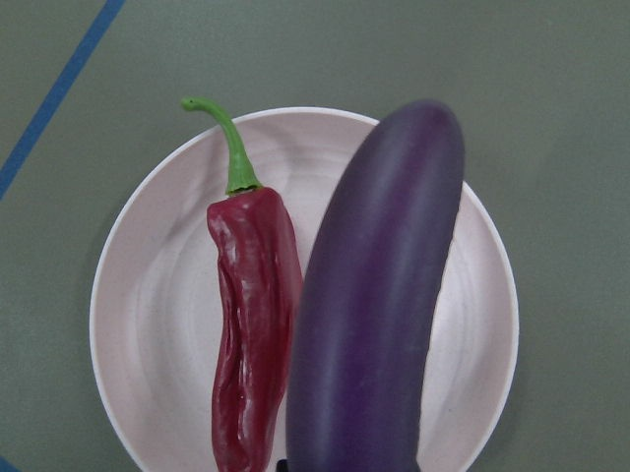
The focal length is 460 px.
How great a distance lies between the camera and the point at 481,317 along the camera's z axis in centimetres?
21.2

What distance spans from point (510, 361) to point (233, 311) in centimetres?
12.3

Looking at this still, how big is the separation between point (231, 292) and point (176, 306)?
0.055 metres

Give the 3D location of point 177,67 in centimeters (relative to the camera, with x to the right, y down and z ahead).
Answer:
(-7.7, -9.6, 25.6)

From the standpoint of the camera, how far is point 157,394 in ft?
0.760

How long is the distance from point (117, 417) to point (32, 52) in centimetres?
21.4

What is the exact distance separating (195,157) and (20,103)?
5.01 inches

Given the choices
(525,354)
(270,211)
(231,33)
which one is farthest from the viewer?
(231,33)

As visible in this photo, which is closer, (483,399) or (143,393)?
(483,399)

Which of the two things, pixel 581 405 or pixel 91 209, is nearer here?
pixel 581 405

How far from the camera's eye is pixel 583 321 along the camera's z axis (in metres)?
0.224

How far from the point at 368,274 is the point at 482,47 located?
13.6 centimetres

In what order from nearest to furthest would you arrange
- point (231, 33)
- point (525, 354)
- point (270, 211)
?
point (270, 211)
point (525, 354)
point (231, 33)

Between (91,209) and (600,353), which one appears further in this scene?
(91,209)

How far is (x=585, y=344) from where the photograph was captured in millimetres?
223

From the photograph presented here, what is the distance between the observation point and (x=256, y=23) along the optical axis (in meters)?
0.253

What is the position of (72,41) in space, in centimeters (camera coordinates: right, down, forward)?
(-14.1, -11.4, 26.5)

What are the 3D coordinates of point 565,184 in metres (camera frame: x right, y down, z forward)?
(0.126, -0.027, 0.229)

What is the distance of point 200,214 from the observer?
241 mm

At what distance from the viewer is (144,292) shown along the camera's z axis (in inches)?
9.35

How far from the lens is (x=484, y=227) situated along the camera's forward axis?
20.3cm

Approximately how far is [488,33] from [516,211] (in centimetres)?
9.4

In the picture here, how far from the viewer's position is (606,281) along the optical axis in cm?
22.4
